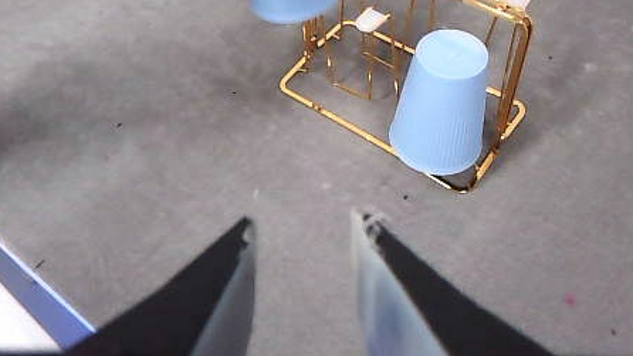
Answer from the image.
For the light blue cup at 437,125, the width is 6.6 cm.
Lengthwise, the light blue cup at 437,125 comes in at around 12.3 cm.
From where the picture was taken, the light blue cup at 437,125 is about 50.6 cm away.
